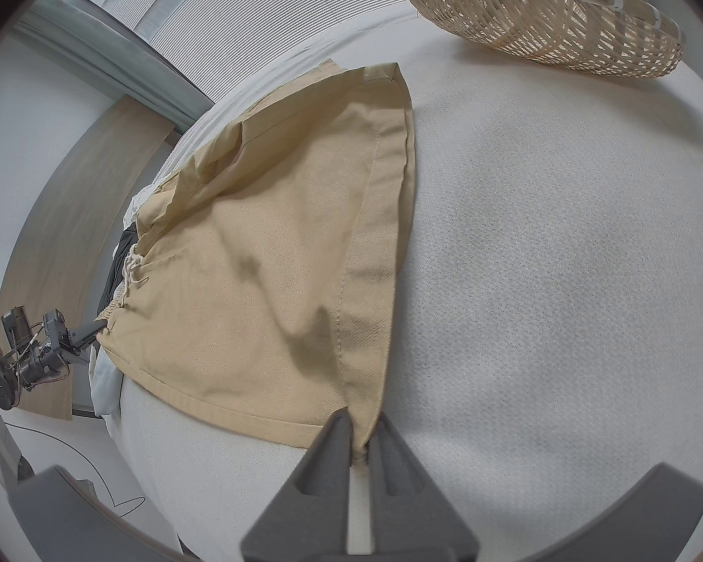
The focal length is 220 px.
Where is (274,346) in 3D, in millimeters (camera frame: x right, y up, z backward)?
(-41, -35, -111)

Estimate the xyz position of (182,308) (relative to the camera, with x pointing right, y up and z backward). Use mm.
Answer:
(-148, -22, -162)

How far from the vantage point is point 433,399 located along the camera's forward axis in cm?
7.0

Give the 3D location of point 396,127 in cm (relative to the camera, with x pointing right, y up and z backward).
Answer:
(2.6, 9.2, -11.4)

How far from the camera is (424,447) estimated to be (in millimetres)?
65

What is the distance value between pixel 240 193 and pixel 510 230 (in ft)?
0.648

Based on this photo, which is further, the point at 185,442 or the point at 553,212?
the point at 185,442

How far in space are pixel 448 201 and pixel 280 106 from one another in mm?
137

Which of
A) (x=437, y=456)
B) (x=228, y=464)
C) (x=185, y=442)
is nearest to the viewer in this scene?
(x=437, y=456)

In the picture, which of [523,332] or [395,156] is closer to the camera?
[523,332]

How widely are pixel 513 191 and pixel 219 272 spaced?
187 millimetres

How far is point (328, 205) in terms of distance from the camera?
0.393ft

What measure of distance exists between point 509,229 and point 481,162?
38 mm

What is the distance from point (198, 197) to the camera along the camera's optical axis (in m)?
0.196

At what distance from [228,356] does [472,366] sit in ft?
0.435

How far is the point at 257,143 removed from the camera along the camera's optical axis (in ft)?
0.486

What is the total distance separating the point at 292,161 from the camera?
0.153 metres

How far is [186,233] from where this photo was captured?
0.678 feet

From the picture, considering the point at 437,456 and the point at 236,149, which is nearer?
the point at 437,456

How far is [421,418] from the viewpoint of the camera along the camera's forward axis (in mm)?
70

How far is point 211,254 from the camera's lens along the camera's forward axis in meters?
0.166

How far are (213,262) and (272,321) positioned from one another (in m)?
0.090

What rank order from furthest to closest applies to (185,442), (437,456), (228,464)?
(185,442), (228,464), (437,456)
